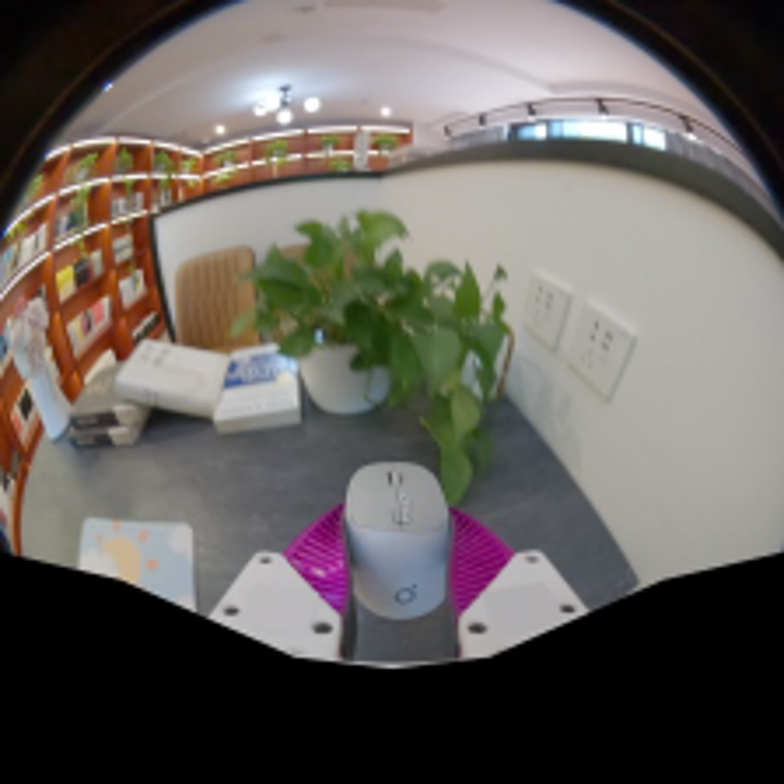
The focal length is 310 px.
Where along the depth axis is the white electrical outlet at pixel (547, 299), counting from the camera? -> 14.8 inches
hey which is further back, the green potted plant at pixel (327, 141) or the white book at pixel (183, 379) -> The green potted plant
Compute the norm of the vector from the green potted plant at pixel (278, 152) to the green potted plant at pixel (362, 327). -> 181.9 inches
